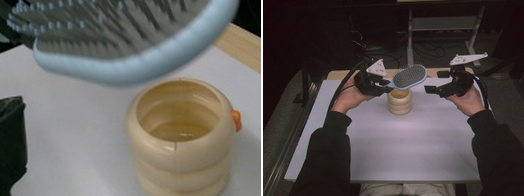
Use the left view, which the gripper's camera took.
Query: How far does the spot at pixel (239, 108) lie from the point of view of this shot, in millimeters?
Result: The camera is 390 mm from the spot at pixel (239, 108).
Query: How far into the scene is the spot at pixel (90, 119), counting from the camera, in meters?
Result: I'd estimate 0.419 m.
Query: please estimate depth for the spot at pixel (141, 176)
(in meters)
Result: The depth is 0.306 m.
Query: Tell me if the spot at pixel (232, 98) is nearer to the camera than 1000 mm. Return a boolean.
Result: true
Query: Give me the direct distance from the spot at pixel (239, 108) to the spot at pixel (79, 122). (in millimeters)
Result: It comes to 216 mm.
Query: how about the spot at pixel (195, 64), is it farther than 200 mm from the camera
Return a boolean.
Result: true
